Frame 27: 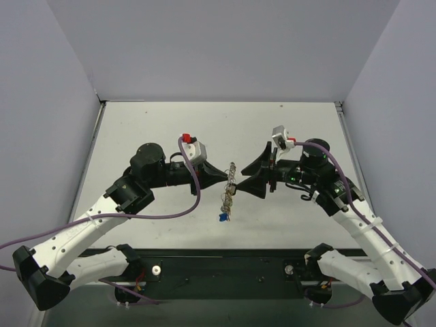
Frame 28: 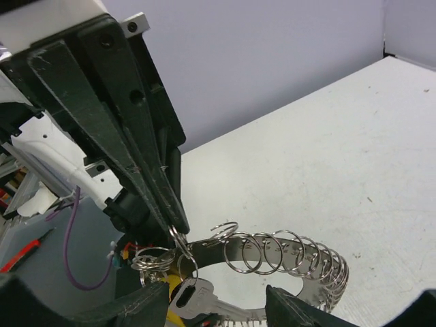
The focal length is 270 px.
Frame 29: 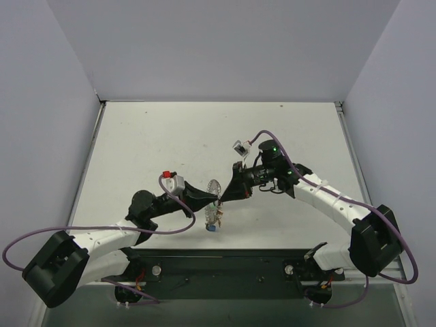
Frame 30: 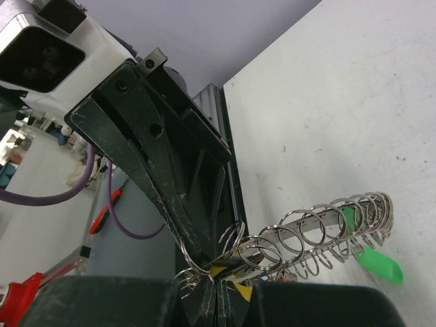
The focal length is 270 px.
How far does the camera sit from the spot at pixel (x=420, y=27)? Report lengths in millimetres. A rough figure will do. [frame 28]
Somewhere near 661 mm.
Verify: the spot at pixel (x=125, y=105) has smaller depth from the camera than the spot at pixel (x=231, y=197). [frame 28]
Yes.
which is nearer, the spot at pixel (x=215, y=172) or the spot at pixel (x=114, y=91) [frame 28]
The spot at pixel (x=114, y=91) is nearer.
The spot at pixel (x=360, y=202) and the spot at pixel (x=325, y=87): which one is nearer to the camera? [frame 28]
The spot at pixel (x=360, y=202).
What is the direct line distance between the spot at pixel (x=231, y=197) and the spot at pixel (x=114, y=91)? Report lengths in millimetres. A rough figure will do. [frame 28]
It's about 469 mm.
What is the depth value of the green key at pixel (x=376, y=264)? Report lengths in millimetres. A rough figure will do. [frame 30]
It's about 251 mm away.
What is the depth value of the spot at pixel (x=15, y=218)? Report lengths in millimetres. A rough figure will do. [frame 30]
Around 2137 mm.
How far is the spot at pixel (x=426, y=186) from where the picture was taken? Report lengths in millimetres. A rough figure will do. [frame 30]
I'd say 260 mm.
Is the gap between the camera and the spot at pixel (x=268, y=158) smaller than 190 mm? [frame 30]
No.
